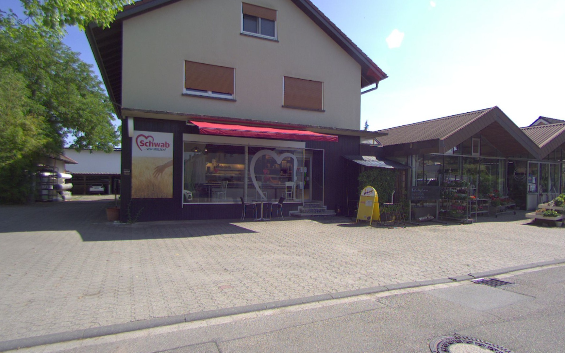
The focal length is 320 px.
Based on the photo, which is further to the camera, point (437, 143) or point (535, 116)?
point (535, 116)

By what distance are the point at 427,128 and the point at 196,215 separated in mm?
10956

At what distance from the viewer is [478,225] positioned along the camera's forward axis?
38.5 feet

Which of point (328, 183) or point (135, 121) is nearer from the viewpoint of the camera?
point (135, 121)

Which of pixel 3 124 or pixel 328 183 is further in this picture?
pixel 3 124

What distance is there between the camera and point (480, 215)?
49.0 feet

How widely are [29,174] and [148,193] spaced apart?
10.4 m

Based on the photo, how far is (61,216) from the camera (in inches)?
495

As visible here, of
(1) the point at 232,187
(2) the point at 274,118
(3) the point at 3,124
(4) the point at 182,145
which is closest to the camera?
(2) the point at 274,118

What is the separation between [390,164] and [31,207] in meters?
16.7

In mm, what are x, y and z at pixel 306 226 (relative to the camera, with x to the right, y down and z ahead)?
(810, 1643, 11032)

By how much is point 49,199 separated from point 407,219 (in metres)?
21.4

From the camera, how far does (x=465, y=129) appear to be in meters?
13.3

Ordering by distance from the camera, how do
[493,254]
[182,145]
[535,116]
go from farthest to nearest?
[535,116]
[182,145]
[493,254]

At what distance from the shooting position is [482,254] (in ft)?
24.4

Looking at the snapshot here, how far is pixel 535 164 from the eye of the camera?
57.9 ft

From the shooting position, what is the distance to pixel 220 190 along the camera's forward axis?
13.0 meters

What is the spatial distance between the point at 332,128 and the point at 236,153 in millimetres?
6403

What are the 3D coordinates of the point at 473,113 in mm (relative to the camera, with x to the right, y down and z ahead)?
(8334, -2640, 14208)

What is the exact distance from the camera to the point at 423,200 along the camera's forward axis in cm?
1461

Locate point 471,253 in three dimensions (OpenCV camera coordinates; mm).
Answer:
(4378, 1725, 7470)

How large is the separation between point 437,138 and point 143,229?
36.6 feet

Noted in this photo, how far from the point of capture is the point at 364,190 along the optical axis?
39.6ft
